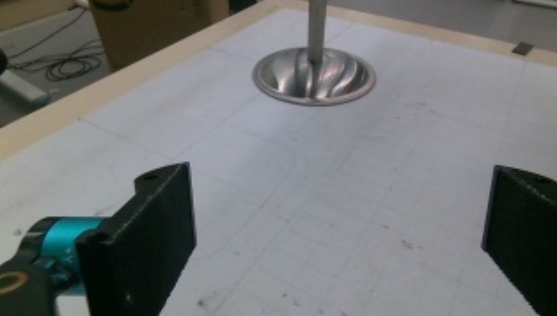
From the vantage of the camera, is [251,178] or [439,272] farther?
[251,178]

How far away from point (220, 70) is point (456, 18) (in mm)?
2372

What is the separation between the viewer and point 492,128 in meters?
0.38

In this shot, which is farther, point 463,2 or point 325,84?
point 463,2

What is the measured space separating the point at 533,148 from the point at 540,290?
341 millimetres

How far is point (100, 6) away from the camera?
1622 mm

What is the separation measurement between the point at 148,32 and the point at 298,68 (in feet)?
4.48

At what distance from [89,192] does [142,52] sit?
5.001 feet

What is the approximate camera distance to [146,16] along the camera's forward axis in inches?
62.86

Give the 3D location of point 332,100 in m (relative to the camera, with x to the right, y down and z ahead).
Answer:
(0.059, -0.063, 0.419)

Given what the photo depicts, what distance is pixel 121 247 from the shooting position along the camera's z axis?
69 millimetres

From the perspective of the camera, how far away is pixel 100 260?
6.6cm

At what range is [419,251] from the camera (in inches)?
10.53

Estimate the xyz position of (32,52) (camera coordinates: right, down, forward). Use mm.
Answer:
(-1240, -534, 2030)

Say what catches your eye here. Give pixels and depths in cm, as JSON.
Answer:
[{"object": "white gridded mat", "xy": [352, 221], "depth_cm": 29.2}]

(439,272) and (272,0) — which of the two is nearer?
(439,272)

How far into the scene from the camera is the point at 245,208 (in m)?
0.30

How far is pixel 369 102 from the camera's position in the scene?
0.42m
